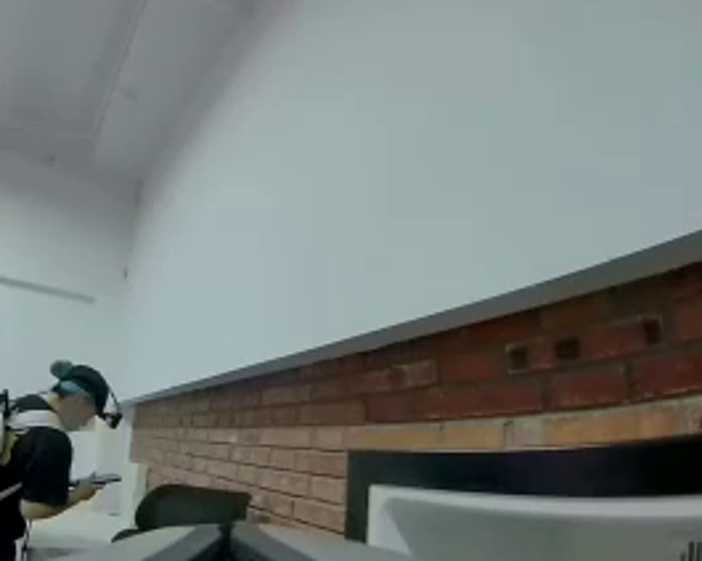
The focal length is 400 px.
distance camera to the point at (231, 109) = 1500mm
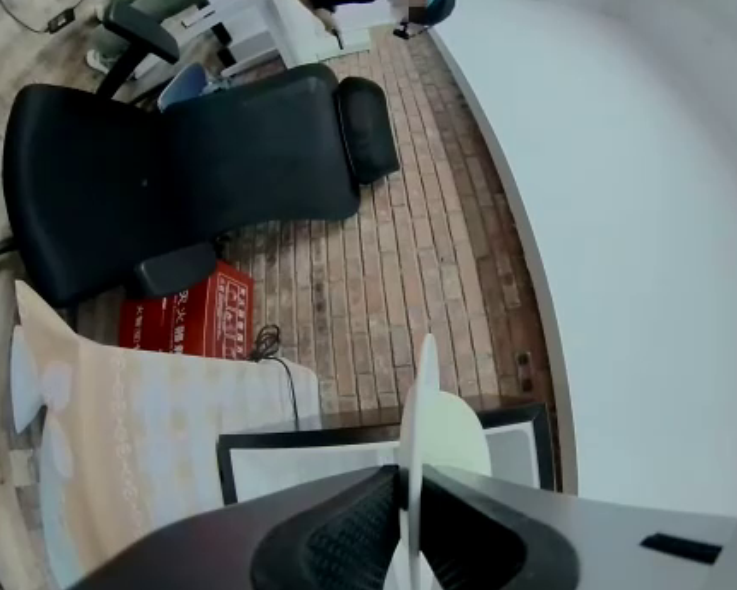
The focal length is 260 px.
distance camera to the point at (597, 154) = 624mm
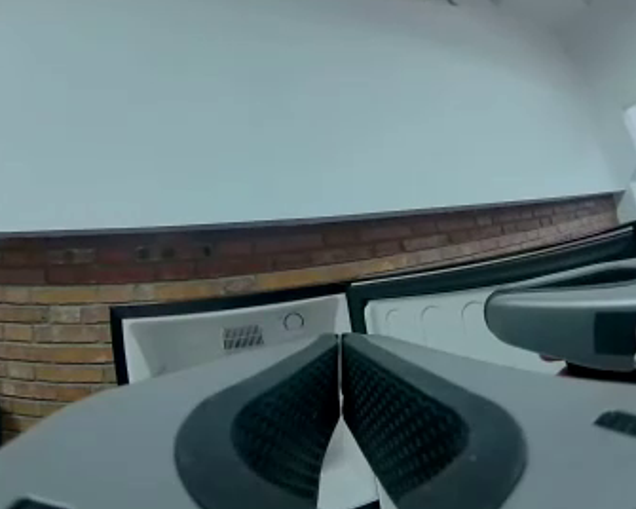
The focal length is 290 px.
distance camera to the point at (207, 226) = 765mm
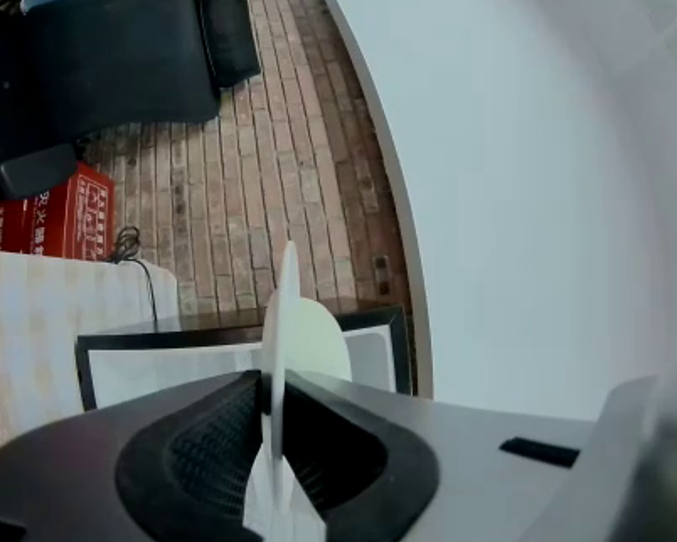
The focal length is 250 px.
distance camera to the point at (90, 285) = 296mm
